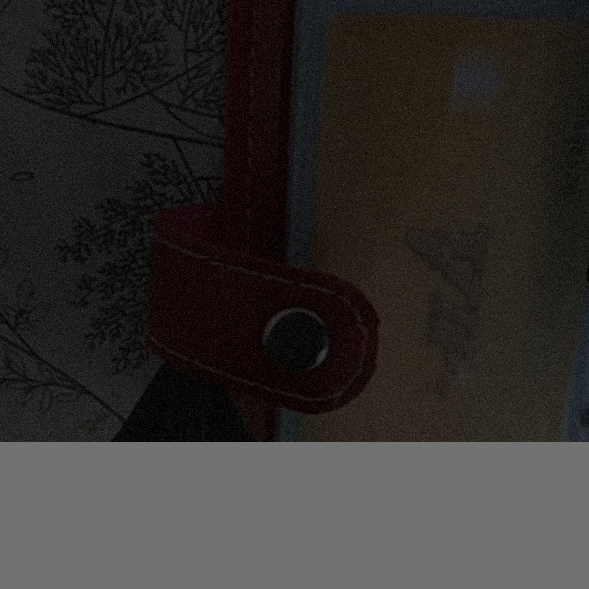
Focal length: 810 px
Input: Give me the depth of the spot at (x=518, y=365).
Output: 15.1 centimetres
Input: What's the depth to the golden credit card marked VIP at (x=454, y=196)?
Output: 14.0 centimetres
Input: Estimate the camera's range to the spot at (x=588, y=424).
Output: 16.4 centimetres
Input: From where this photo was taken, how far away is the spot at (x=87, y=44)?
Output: 13.0 centimetres
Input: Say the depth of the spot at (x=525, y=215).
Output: 14.4 centimetres
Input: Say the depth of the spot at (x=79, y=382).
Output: 14.3 centimetres
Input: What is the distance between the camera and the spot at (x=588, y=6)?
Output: 14.0 centimetres
